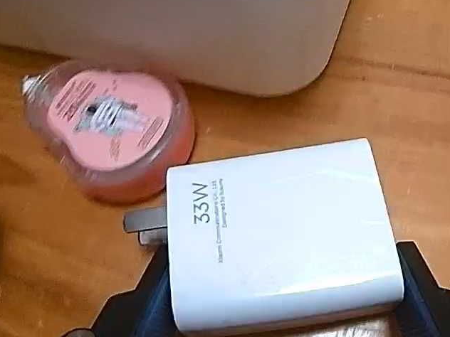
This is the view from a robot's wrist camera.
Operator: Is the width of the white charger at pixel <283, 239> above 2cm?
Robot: yes
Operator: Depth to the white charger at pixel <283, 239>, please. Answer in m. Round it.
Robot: 0.10m
